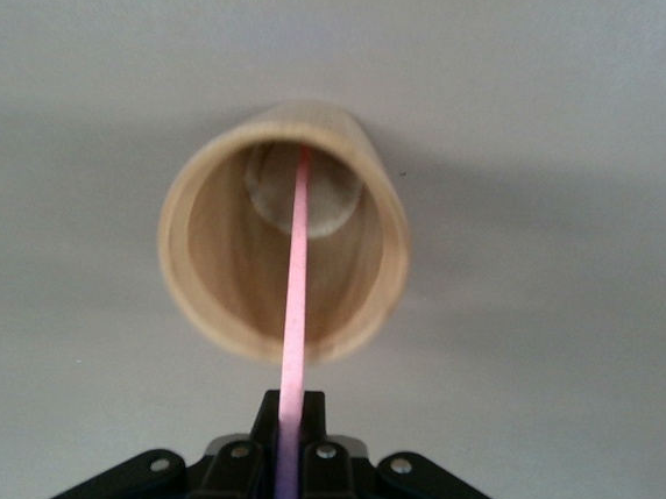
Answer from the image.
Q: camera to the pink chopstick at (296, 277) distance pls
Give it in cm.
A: 17cm.
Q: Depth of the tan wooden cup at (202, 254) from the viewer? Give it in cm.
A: 17cm.
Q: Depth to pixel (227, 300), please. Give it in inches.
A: 7in.
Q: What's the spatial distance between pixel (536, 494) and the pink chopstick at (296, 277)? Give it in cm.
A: 32cm.
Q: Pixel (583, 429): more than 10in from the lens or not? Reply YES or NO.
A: YES.
